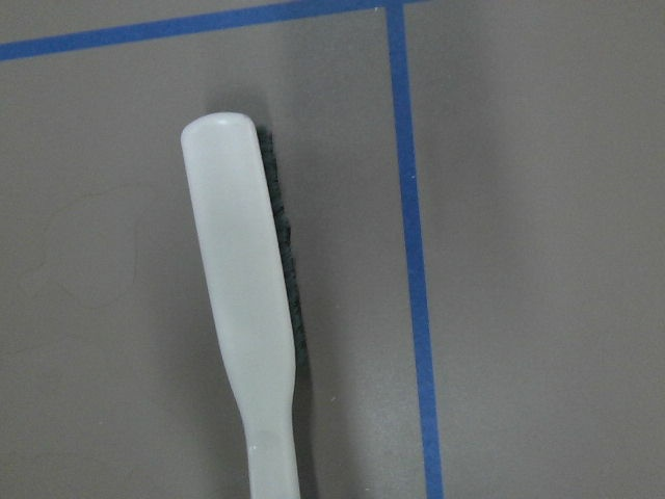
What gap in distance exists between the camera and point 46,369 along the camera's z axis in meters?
0.307

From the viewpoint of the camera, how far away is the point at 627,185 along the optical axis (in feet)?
0.894

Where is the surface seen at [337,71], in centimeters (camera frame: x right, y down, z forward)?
(0.2, -10.3, 28.0)

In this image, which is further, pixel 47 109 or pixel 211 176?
pixel 47 109

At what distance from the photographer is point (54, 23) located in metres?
0.291

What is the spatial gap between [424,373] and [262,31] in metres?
0.224

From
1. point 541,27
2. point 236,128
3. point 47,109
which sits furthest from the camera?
point 47,109

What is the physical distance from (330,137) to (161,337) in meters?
0.161

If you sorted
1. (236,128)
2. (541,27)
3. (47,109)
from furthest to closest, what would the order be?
(47,109)
(541,27)
(236,128)

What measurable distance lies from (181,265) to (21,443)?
0.529ft

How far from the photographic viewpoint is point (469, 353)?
0.936 feet

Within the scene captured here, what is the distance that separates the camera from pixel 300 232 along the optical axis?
0.288 m

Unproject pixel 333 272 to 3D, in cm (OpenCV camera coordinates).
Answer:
(0.0, 1.5, 28.8)

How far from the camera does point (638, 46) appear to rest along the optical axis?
0.267m

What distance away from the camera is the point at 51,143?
296 millimetres

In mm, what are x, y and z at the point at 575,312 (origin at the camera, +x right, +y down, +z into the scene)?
(140, 37, 279)

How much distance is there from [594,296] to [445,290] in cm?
8.6

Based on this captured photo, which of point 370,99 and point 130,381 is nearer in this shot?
point 370,99

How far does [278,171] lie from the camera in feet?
0.941

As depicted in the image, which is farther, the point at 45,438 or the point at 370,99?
the point at 45,438

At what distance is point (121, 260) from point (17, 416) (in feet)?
0.414

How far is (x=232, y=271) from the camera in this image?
23.8 centimetres

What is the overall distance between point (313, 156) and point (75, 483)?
261 millimetres
